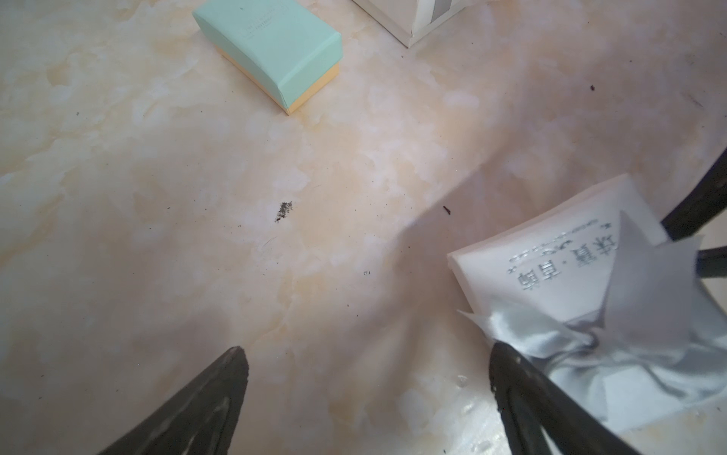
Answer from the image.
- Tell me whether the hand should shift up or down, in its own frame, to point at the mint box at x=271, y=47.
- up
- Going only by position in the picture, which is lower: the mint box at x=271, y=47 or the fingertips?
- the fingertips
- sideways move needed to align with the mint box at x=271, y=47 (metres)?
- left by 0.056 m
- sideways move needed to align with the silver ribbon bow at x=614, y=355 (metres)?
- right by 0.083 m
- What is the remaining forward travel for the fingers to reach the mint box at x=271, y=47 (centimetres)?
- about 11.2 cm
